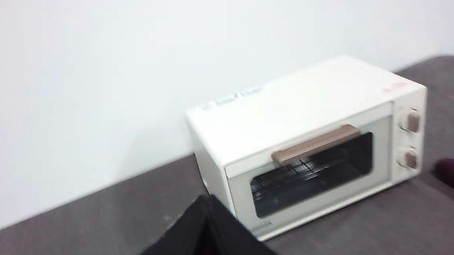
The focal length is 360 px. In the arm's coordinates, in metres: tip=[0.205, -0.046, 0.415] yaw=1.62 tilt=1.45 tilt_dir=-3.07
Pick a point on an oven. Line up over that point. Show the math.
Oven: at (311, 146)
Where the gripper would land: below the image
Offset right in the image ~ 0.111 m
Offset up in the image ~ 0.357 m
Image right, in the arm's axes = (cos(yaw), sin(yaw)) = (cos(1.62), sin(1.62)) = (-0.049, 0.999)
Image up, in the arm's axes = (-sin(yaw), cos(yaw)) = (-0.999, -0.049)
Move = offset right * image right + offset up * image up = 0.111 * (-0.049, 0.999) + 0.357 * (-0.999, -0.049) = (-0.362, 0.093) m
Target = tip + move = (0.205, -0.046) + (-0.362, 0.093) = (-0.157, 0.047) m
Distance to move = sqrt((-0.362)**2 + 0.093**2) = 0.374 m
Lined up to begin with (within 0.02 m)? 0.374 >= 0.02, so no
